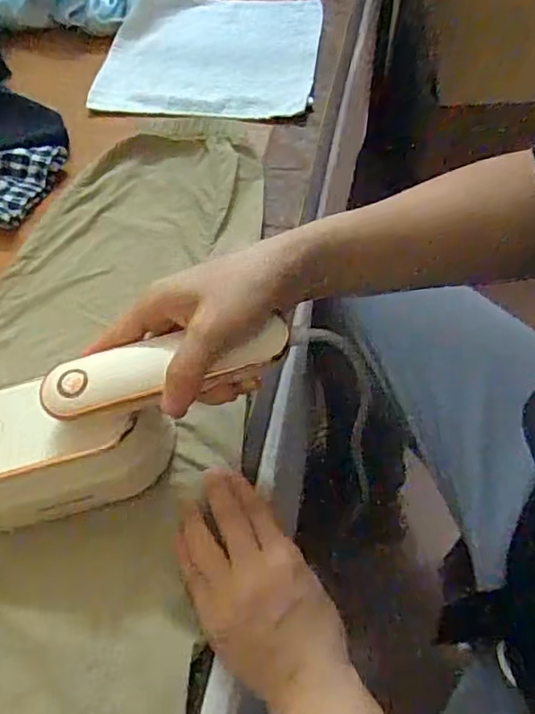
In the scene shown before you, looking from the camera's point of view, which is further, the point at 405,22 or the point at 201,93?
the point at 405,22

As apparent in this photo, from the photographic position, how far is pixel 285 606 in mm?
360

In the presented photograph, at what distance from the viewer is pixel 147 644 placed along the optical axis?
35.7cm

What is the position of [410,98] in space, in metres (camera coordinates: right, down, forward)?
(0.216, -0.393, 0.926)

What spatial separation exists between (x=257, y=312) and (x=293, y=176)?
0.266 metres

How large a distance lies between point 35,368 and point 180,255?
148 millimetres

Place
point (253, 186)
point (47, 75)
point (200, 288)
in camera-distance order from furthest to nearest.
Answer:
point (47, 75)
point (253, 186)
point (200, 288)

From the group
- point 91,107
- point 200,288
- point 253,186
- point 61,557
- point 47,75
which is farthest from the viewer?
point 47,75

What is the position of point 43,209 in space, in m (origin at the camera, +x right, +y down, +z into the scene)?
(-0.205, -0.136, 0.555)

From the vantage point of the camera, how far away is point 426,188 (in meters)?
0.383

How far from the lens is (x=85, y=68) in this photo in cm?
70.3

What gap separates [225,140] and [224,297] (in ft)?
0.933

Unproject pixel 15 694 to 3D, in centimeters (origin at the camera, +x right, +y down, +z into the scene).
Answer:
(-13.7, 18.1, 35.4)

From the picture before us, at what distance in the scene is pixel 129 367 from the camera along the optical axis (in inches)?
13.61

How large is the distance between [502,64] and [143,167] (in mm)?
625

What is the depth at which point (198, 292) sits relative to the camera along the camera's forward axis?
0.338 m

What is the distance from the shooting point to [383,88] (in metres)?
0.932

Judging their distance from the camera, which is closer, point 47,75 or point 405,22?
point 47,75

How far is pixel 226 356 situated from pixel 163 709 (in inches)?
7.32

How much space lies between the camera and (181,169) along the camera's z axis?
0.562 metres

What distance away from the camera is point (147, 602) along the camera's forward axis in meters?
0.369

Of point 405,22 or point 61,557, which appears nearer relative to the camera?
point 61,557

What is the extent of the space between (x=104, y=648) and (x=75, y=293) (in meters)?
0.267
